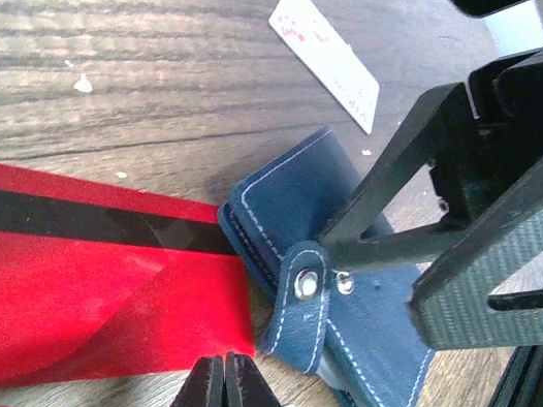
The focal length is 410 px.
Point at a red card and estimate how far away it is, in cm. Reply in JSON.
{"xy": [94, 281], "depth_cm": 10.8}
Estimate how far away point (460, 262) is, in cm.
8.6
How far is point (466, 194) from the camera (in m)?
0.150
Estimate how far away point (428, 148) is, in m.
0.143
